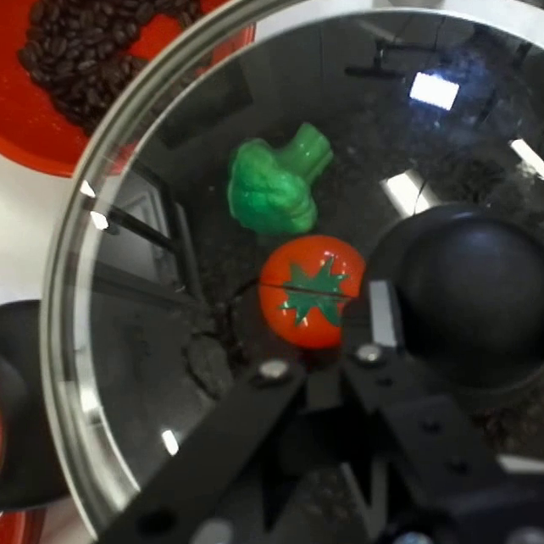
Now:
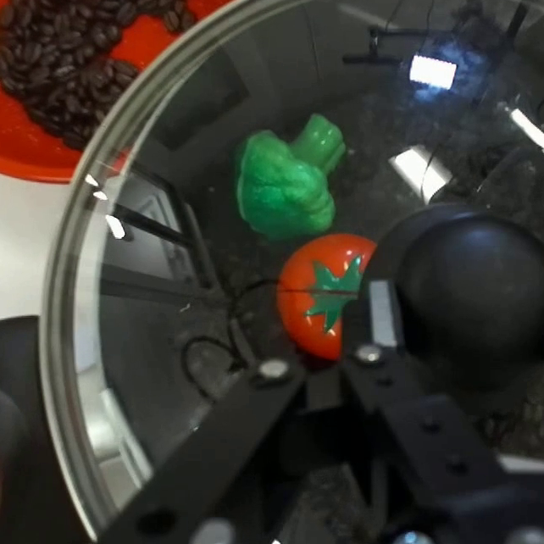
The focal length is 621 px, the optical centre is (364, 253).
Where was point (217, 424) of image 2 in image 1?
on the gripper
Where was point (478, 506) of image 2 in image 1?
on the gripper
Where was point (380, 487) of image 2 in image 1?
on the gripper
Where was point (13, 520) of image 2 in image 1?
[12, 471]
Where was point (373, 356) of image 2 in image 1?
on the gripper
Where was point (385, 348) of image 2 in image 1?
on the gripper
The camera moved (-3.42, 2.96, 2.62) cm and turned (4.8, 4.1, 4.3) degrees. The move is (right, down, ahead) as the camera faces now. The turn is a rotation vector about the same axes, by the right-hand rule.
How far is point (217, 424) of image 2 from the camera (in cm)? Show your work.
Match in image 1: it moves with the camera, so can't triangulate
Depth ≈ 10.3 cm
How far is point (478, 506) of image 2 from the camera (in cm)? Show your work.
Match in image 1: it moves with the camera, so can't triangulate
Depth ≈ 7.9 cm
